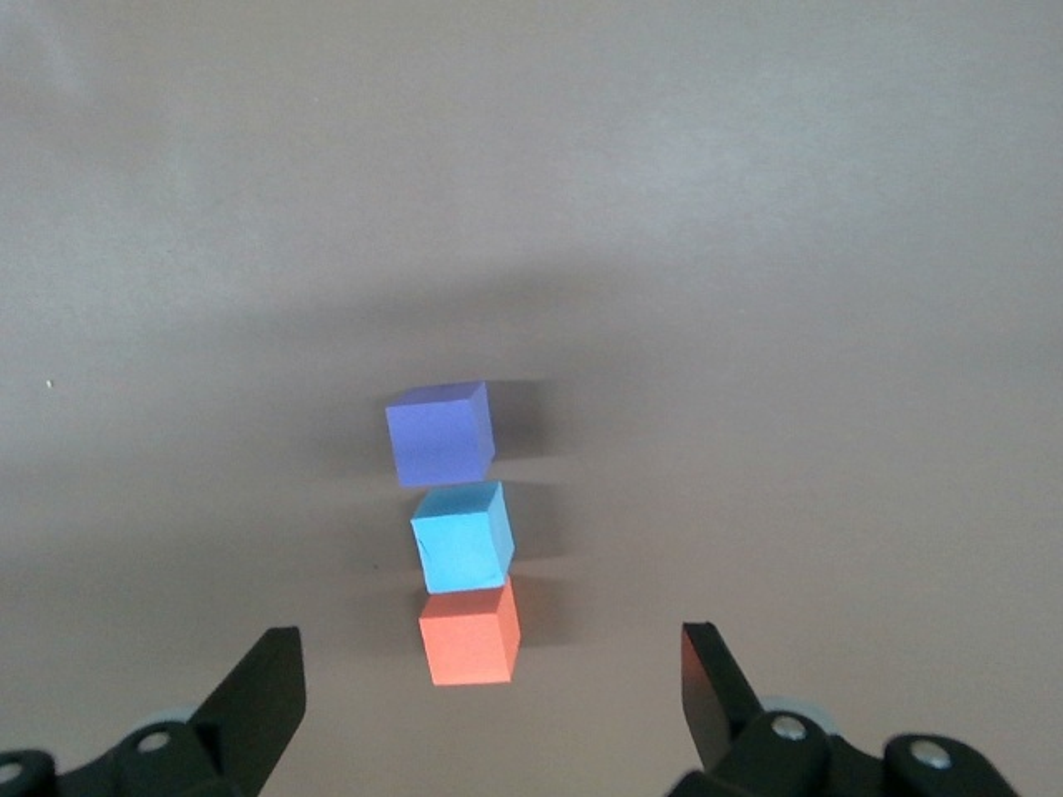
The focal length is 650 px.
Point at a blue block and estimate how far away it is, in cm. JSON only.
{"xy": [459, 522], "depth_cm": 46.2}
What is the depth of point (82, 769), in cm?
10.6
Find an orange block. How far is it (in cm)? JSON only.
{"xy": [470, 630], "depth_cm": 48.5}
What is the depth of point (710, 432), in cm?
48.3
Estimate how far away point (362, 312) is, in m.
0.491
